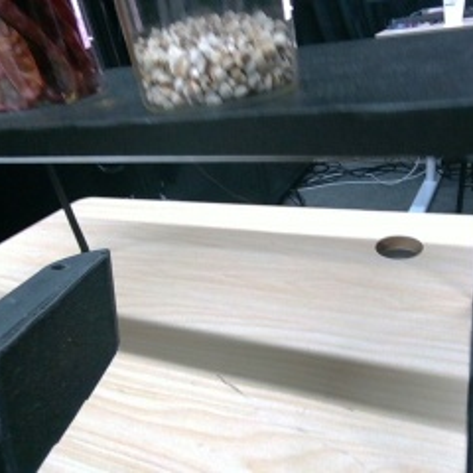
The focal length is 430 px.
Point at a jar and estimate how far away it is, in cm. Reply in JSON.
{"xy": [211, 48], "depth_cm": 14.4}
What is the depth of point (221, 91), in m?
0.149
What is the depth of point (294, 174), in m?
2.183
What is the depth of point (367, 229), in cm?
51.0
